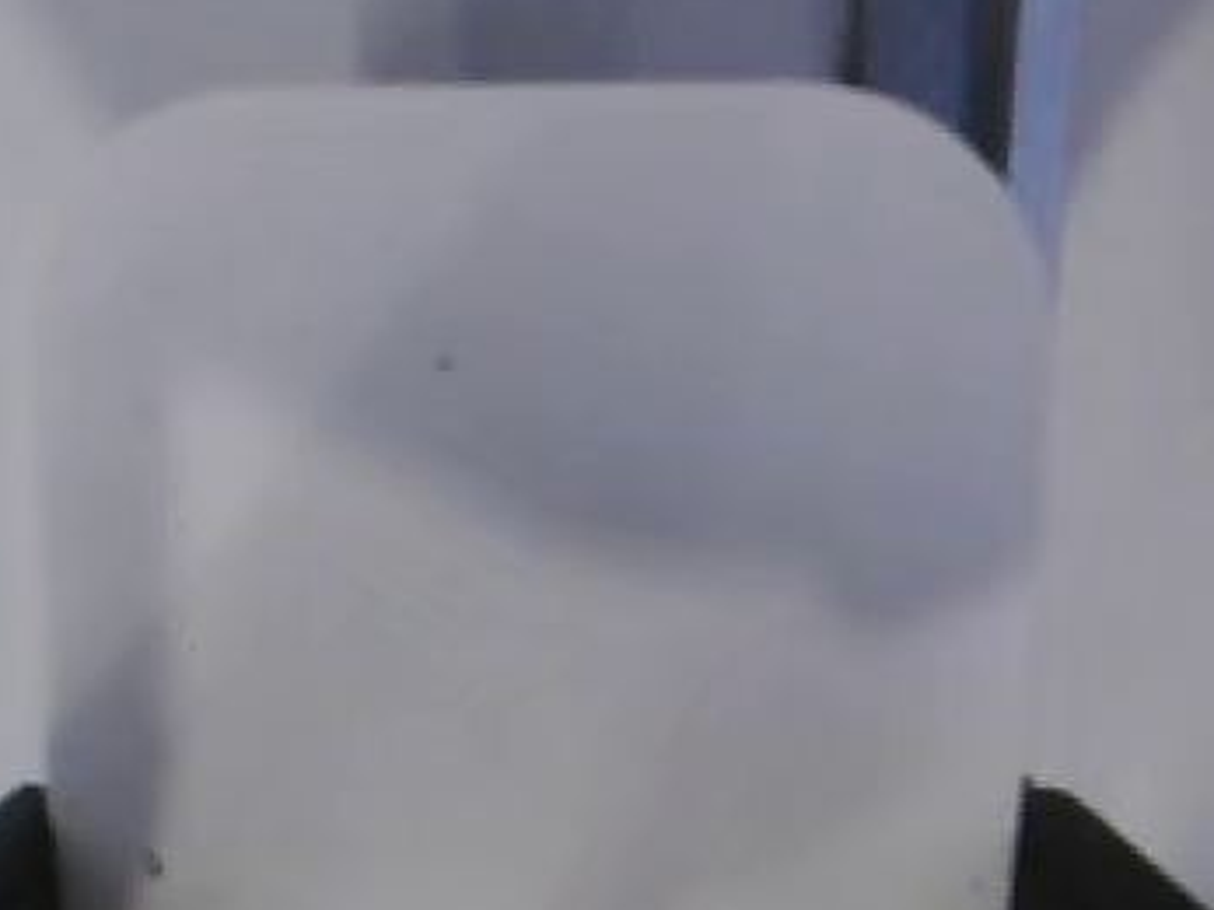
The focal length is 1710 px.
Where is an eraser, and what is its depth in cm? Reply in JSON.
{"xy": [544, 733], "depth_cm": 10.4}
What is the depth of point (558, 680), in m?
0.10
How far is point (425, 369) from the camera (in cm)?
9.9
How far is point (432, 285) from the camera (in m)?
0.10
